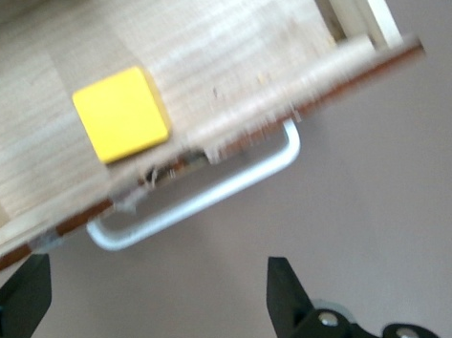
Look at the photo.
(1) If I poke the block at x=119, y=113 on its left side, will it slide toward the centre of the photo?
Solution: Yes
(2) If the block at x=119, y=113 were pushed sideways toward the image's middle, would it go right or left?
Solution: Right
(3) Does a band rising from the image's bottom edge touch the block at x=119, y=113 before it touches the handle?
Solution: No
(4) If you read the image row by row starting at the top edge, which of the block at x=119, y=113 or the handle comes up first?
Solution: The block
